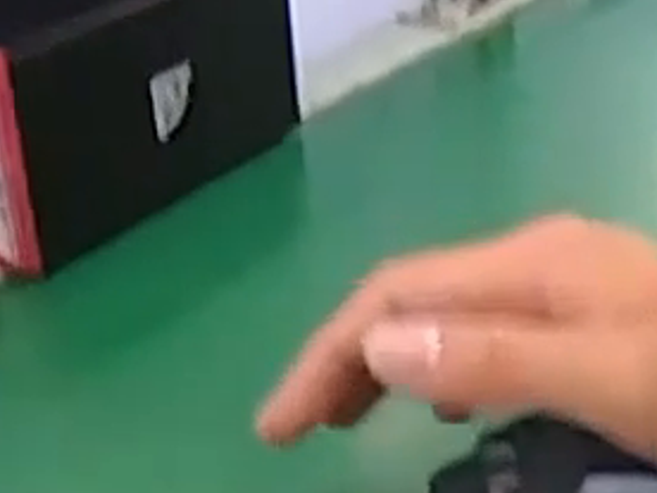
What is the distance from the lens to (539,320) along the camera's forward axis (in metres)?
0.344

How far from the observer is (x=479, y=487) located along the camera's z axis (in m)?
0.393

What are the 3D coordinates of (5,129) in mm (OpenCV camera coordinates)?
(-120, -43, 563)

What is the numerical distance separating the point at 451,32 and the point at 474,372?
533 mm

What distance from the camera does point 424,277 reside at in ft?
1.211

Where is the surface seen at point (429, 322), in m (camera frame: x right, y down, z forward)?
(0.023, 0.018, 0.351)

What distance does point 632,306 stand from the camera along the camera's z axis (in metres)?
0.339

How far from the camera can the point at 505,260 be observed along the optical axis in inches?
14.21

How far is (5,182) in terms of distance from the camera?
1.860 feet

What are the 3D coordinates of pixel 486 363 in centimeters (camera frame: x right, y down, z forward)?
(3.5, 2.6, 34.1)

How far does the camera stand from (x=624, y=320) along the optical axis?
1.109 feet

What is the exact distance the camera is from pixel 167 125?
630 millimetres

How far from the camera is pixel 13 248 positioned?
575 millimetres

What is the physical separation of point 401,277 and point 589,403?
0.061 meters

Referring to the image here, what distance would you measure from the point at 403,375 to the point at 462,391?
14mm
